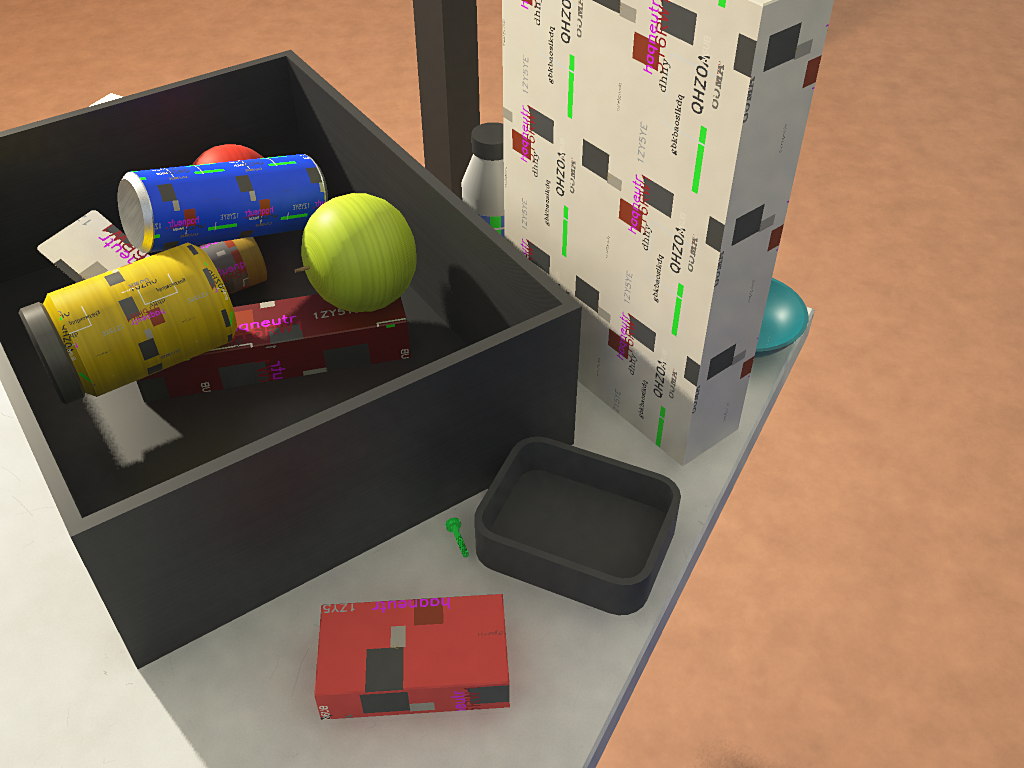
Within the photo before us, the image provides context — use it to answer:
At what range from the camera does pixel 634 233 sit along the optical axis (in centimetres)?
59.0

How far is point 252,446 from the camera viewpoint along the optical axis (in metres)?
0.512

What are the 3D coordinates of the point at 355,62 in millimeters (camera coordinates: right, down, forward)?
(-461, -946, 2957)

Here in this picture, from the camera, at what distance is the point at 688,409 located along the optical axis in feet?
2.052

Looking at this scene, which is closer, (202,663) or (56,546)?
(202,663)

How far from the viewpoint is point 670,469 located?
659 millimetres

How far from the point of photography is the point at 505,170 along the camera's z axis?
2.198 feet

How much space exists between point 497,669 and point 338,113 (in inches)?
17.89

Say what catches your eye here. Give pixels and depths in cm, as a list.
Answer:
- box (412, 657): 53.0 cm

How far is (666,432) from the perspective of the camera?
0.657 meters

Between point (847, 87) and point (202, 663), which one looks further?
point (847, 87)

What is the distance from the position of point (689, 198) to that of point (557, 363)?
0.132m

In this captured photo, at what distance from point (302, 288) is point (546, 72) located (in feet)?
0.967

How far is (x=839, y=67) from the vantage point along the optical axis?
2924mm

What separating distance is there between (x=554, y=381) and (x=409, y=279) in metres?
0.139

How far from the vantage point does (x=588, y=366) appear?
0.697 meters

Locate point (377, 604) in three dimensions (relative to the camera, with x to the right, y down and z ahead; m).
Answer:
(-0.074, 0.121, 0.553)
